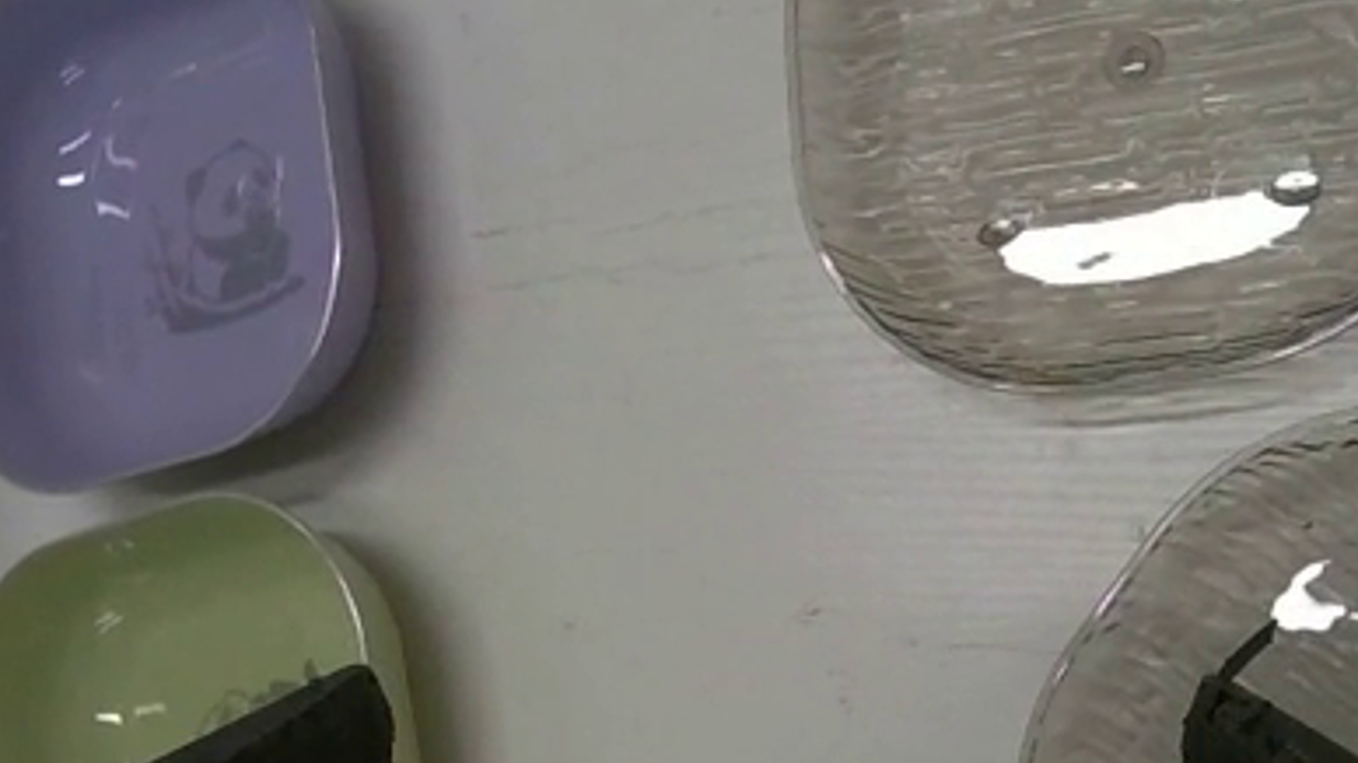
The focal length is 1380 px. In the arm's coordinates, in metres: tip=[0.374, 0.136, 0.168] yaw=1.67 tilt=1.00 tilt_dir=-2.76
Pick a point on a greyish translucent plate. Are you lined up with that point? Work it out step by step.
Greyish translucent plate: at (1156, 5)
Going straight down, the gripper lands at: (1094, 669)
Gap right in the picture ≈ 0.014 m
Gap up in the picture ≈ 0.140 m
Picture right, in the arm's axes = (cos(yaw), sin(yaw)) = (cos(1.67), sin(1.67)) = (-0.099, 0.995)
Picture up, in the arm's axes = (-sin(yaw), cos(yaw)) = (-0.995, -0.099)
Move = gap right × picture right + gap up × picture up = 0.014 × (-0.099, 0.995) + 0.140 × (-0.995, -0.099) = (-0.141, 0.000) m
Target = tip + move = (0.374, 0.136) + (-0.141, 0.000) = (0.233, 0.136) m
Length of the move = √((-0.141)² + 0.000²) = 0.141 m
Lined up (within 0.02 m)? 0.141 ≥ 0.02, so no
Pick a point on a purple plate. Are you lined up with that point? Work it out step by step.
Purple plate: at (152, 232)
Going straight down, the gripper lands at: (1094, 669)
Gap right in the picture ≈ -0.271 m
Gap up in the picture ≈ 0.119 m
Picture right, in the arm's axes = (cos(yaw), sin(yaw)) = (cos(1.67), sin(1.67)) = (-0.099, 0.995)
Picture up, in the arm's axes = (-sin(yaw), cos(yaw)) = (-0.995, -0.099)
Move = gap right × picture right + gap up × picture up = -0.271 × (-0.099, 0.995) + 0.119 × (-0.995, -0.099) = (-0.092, -0.281) m
Target = tip + move = (0.374, 0.136) + (-0.092, -0.281) = (0.282, -0.145) m
Length of the move = √((-0.092)² + (-0.281)²) = 0.296 m
Lined up (within 0.02 m)? 0.296 ≥ 0.02, so no
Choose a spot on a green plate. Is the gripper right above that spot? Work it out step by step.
Green plate: at (127, 638)
Going straight down, the gripper lands at: (1094, 669)
Gap right in the picture ≈ -0.276 m
Gap up in the picture ≈ 0.002 m
Picture right, in the arm's axes = (cos(yaw), sin(yaw)) = (cos(1.67), sin(1.67)) = (-0.099, 0.995)
Picture up, in the arm's axes = (-sin(yaw), cos(yaw)) = (-0.995, -0.099)
Move = gap right × picture right + gap up × picture up = -0.276 × (-0.099, 0.995) + 0.002 × (-0.995, -0.099) = (0.025, -0.275) m
Target = tip + move = (0.374, 0.136) + (0.025, -0.275) = (0.399, -0.139) m
Length of the move = √(0.025² + (-0.275)²) = 0.276 m
Lined up (within 0.02 m)? 0.276 ≥ 0.02, so no
